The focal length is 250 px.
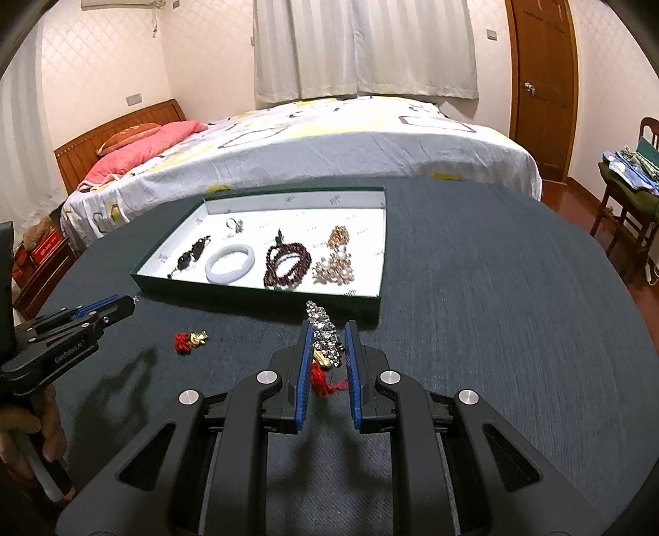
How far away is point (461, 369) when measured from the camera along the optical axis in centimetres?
17.2

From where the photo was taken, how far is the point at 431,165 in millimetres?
500

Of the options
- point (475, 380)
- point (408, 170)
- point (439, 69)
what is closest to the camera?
point (475, 380)

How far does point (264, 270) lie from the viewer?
0.960 feet

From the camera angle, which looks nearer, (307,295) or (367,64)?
(307,295)

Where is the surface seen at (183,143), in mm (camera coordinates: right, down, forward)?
(-819, -687, 1129)

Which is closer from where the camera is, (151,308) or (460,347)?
(460,347)

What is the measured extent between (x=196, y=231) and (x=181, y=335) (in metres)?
0.234

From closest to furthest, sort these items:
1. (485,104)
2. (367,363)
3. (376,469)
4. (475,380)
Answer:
(367,363), (376,469), (475,380), (485,104)

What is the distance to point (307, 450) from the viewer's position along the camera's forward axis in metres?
0.142

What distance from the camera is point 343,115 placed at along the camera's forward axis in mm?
791

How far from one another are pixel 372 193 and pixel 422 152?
0.243 metres

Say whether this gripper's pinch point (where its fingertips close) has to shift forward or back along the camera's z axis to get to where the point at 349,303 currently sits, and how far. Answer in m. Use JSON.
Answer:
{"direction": "forward", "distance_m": 0.078}

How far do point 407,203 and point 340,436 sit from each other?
35.5cm

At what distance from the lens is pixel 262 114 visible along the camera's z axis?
4.478 ft

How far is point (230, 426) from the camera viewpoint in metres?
0.055

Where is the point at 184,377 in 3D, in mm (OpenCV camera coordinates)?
(-136, 104, 193)

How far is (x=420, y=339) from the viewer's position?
0.660 feet

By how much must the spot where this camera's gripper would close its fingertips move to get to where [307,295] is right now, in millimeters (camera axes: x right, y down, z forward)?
(-20, -13, 80)

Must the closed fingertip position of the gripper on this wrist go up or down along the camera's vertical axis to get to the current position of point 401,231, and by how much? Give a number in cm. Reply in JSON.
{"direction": "up", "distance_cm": 8.3}

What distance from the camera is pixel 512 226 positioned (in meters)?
0.314

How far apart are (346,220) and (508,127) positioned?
2.104 m

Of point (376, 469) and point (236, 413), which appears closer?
point (236, 413)

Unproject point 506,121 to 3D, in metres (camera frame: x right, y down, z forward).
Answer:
(1.437, -1.170, 1.427)

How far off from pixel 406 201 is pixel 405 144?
18.2cm

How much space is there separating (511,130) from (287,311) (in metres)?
2.263

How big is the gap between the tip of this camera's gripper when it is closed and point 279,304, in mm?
110
